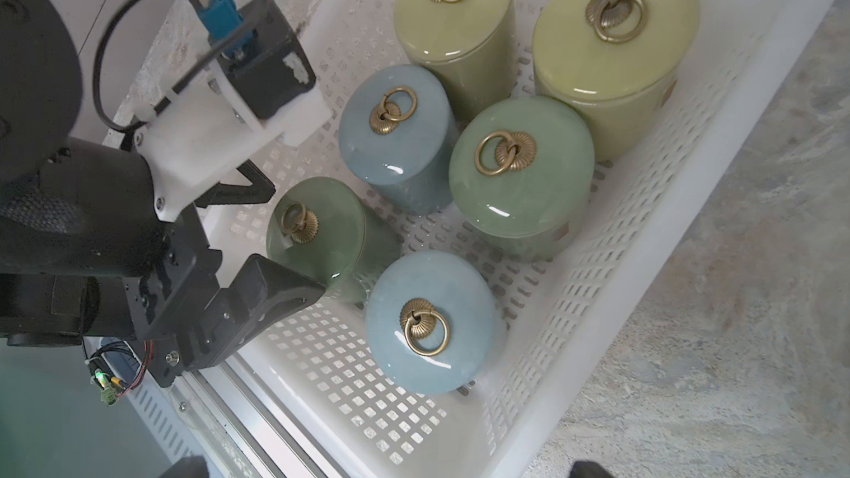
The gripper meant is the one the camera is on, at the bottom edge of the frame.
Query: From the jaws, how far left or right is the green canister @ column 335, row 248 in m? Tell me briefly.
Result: 0.037m left.
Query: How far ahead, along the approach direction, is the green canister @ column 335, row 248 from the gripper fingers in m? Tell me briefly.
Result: 0.171m.
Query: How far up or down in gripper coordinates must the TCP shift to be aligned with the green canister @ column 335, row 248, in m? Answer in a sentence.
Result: The gripper should go 0.023m down.
